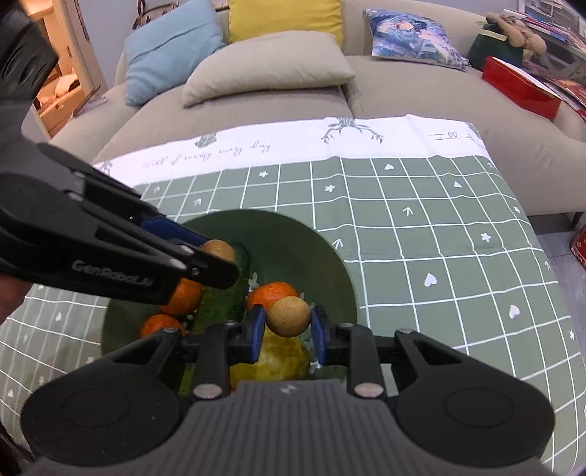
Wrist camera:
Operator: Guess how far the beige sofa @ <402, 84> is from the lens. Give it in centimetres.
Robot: Maybe 57.6 centimetres.
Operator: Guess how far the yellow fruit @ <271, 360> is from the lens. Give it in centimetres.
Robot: Maybe 17.3 centimetres.
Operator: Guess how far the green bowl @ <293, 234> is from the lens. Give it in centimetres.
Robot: Maybe 22.7 centimetres.
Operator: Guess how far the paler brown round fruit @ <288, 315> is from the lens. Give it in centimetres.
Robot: Maybe 14.0 centimetres.
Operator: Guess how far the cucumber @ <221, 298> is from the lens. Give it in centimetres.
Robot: Maybe 22.1 centimetres.
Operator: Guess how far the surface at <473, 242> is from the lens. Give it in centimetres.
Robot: Maybe 27.1 centimetres.
